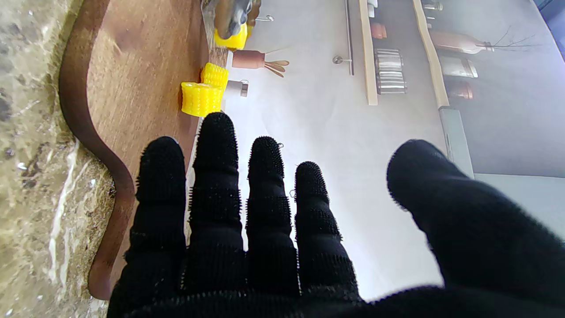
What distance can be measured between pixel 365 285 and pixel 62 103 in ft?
2.098

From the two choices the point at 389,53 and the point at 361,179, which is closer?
the point at 361,179

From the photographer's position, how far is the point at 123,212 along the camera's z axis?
18.7 centimetres

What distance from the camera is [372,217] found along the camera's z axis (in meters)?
0.613

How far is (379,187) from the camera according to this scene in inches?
24.93

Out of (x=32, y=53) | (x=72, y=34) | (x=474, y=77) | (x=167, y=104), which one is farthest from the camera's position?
(x=474, y=77)

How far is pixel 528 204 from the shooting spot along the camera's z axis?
618 mm

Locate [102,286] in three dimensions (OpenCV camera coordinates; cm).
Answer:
(-12.1, 9.0, 16.8)

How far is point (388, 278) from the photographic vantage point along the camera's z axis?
571 millimetres

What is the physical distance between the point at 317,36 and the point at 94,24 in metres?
0.740

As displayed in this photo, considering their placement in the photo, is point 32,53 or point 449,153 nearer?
point 32,53

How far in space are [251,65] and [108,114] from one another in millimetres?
641

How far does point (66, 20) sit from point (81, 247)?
136mm

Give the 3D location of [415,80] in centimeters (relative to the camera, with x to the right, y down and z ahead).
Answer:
(41.8, -23.0, 71.3)

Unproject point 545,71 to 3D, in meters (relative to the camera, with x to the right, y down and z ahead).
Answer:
(0.822, -0.261, 0.711)

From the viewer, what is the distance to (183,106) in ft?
0.943

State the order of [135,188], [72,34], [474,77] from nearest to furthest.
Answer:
1. [72,34]
2. [135,188]
3. [474,77]

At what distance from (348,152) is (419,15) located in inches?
21.10

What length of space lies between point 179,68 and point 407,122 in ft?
2.078

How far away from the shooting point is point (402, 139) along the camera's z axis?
2.191 feet

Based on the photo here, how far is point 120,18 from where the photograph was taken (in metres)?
0.155

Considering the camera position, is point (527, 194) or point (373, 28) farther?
point (373, 28)

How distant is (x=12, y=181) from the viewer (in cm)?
10.7
